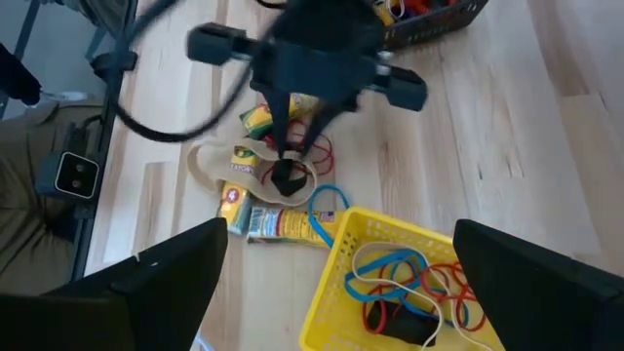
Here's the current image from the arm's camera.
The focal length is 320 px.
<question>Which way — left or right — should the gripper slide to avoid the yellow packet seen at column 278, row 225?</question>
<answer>right</answer>
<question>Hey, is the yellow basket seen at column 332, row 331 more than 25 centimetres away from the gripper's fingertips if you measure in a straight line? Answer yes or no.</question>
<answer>no</answer>
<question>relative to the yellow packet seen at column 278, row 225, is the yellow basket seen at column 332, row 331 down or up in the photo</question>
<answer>down</answer>
